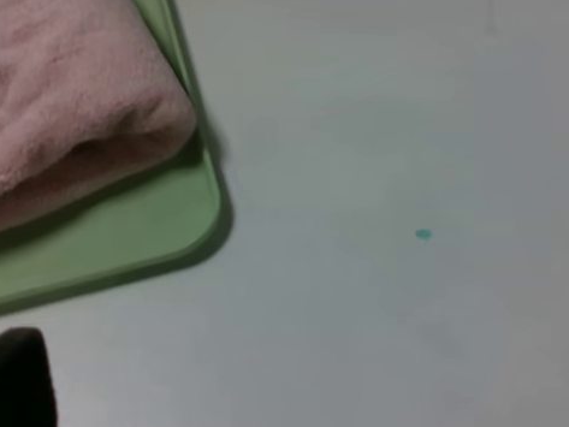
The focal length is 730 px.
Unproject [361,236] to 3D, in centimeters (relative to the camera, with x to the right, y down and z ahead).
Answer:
(4.0, 1.2, 37.7)

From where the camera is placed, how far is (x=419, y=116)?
417 millimetres

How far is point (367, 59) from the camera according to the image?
441 millimetres

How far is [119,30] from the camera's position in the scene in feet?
1.257

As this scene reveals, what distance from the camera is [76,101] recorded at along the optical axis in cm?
35.4

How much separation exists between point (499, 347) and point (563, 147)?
12.9 centimetres

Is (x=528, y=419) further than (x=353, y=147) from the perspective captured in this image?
No

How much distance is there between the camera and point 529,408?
1.076ft

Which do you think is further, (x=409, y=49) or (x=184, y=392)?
(x=409, y=49)

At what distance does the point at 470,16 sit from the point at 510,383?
0.785 ft

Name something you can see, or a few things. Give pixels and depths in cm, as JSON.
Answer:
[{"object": "tray", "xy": [140, 232], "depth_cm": 38.2}]

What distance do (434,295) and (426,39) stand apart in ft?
0.573

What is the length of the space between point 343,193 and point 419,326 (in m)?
0.084

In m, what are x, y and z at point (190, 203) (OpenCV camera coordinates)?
(-0.050, -0.005, 0.390)

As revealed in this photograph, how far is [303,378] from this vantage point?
339 millimetres

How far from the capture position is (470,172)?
396 mm

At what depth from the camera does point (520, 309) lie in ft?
1.159
